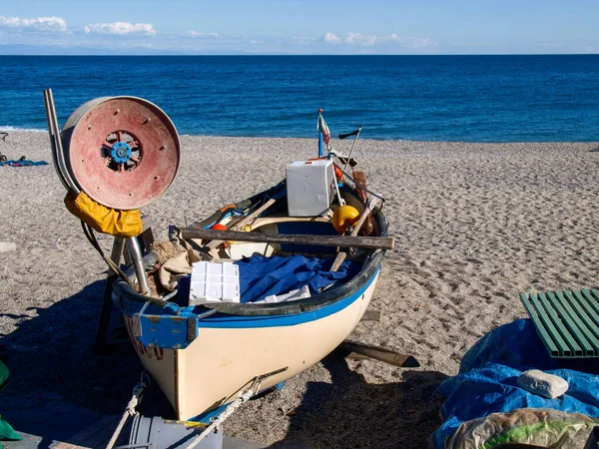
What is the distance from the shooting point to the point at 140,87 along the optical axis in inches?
2250

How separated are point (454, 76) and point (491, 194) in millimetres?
62608

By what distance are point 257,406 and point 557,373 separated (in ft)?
7.40

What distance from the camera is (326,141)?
837 cm

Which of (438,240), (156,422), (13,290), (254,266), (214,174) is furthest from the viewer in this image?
(214,174)

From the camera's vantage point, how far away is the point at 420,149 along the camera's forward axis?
21.1 metres

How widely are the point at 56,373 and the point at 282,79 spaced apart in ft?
212

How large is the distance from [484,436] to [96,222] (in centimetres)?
261

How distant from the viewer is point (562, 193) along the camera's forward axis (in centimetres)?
1193

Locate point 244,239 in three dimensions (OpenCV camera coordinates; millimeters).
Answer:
(-521, 145, 5824)

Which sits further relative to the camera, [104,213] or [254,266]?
[254,266]

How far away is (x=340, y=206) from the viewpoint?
7.43 m

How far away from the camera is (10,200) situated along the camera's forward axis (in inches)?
472

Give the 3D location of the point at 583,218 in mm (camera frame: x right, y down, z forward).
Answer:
(4605, -105, 10047)

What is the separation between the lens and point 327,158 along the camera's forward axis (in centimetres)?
806

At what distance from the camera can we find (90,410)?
4809 mm

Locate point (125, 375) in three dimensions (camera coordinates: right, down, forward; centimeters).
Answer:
(-151, 131, 536)

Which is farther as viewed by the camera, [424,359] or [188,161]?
[188,161]

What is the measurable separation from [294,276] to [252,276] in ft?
1.19

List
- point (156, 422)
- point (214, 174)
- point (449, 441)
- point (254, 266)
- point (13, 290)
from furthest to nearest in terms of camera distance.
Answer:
point (214, 174) > point (13, 290) > point (254, 266) > point (156, 422) > point (449, 441)

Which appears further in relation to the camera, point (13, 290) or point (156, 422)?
point (13, 290)

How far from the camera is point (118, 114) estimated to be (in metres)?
4.08

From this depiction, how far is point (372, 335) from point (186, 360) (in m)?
2.55
